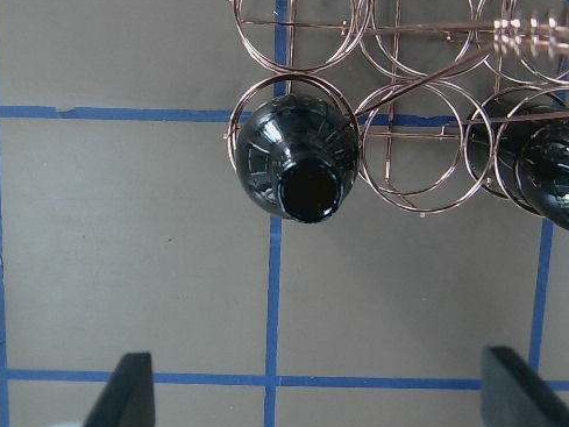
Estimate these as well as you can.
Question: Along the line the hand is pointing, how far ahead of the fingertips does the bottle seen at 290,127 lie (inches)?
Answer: About 5.4 inches

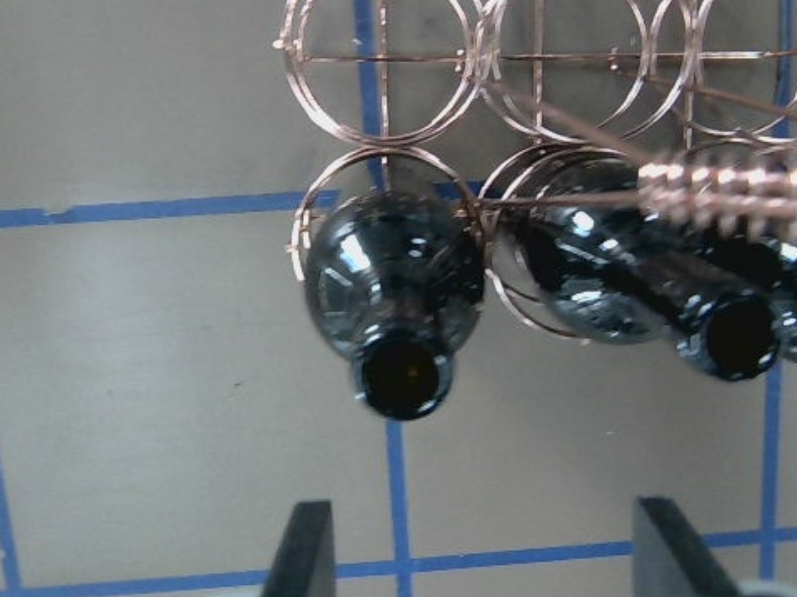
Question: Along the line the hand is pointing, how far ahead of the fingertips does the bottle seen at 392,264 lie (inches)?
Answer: About 4.8 inches

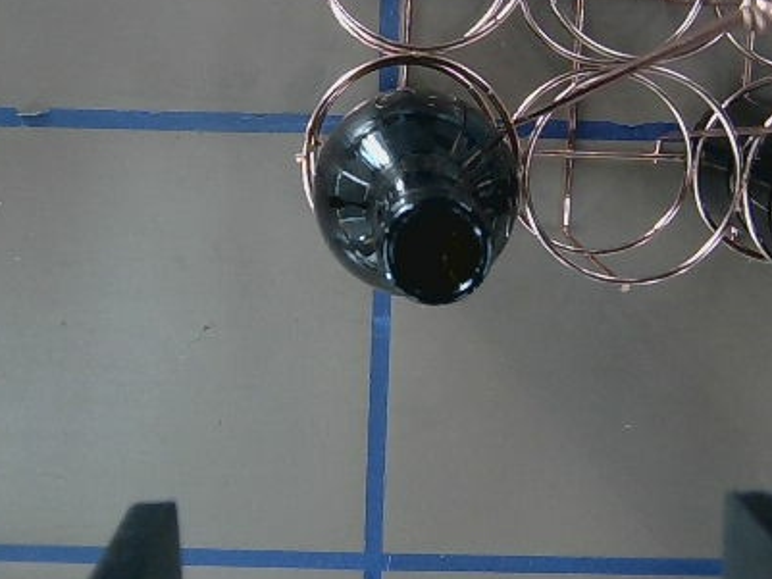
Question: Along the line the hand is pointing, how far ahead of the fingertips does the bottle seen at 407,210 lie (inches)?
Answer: About 2.1 inches

